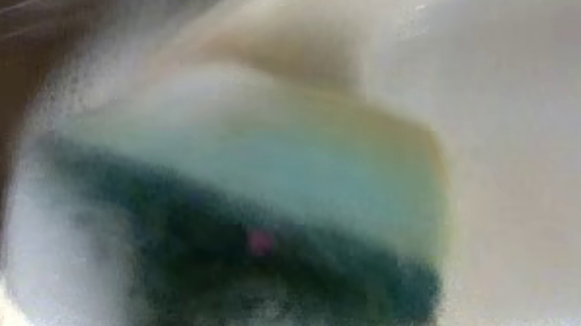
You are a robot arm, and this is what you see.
Prompt: Determine whether the point at (x=322, y=73) is positioned at a distance of less than 15 cm from the camera. (yes/no)
Response: yes

Prompt: Determine whether the point at (x=12, y=118) is positioned at a distance of less than 5 cm from the camera. (yes/no)
Response: no

Prompt: Determine whether the point at (x=564, y=59) is positioned at a distance of less than 5.5 cm from the camera. (yes/no)
Response: no

